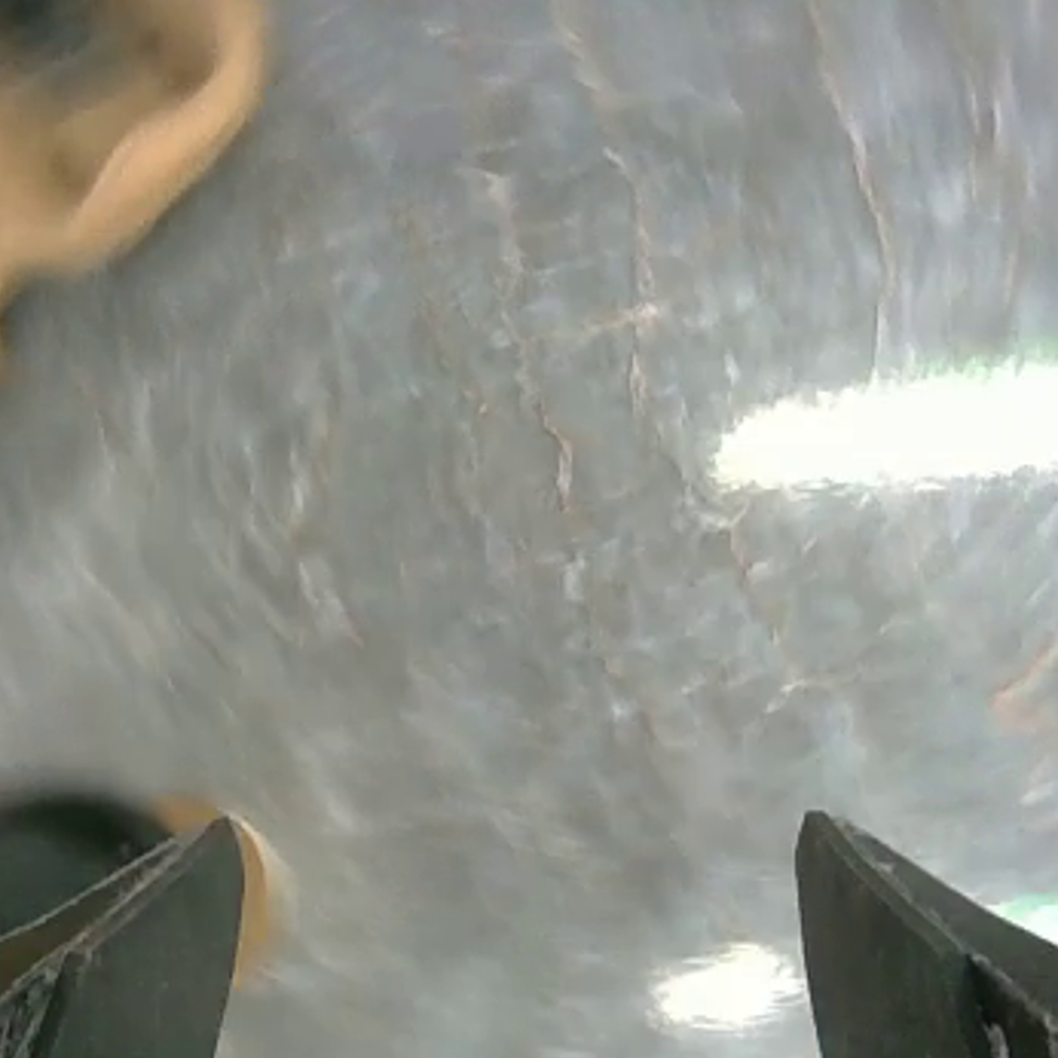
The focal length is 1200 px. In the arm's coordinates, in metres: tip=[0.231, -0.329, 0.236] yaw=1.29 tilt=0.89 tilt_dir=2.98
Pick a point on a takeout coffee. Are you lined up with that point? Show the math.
Takeout coffee: pixel (25, 876)
Going straight down, the gripper lands at: (631, 765)
Gap right in the picture ≈ -0.137 m
Gap up in the picture ≈ -0.022 m
Picture right, in the arm's axes = (cos(yaw), sin(yaw)) = (cos(1.29), sin(1.29)) = (0.277, 0.961)
Picture up, in the arm's axes = (-sin(yaw), cos(yaw)) = (-0.961, 0.277)
Move = gap right × picture right + gap up × picture up = -0.137 × (0.277, 0.961) + (-0.022) × (-0.961, 0.277) = (-0.017, -0.138) m
New position = tip + move = (0.231, -0.329) + (-0.017, -0.138) = (0.214, -0.467) m
Distance to move = √((-0.017)² + (-0.138)²) = 0.139 m
Lined up (within 0.02 m)? 0.139 ≥ 0.02, so no
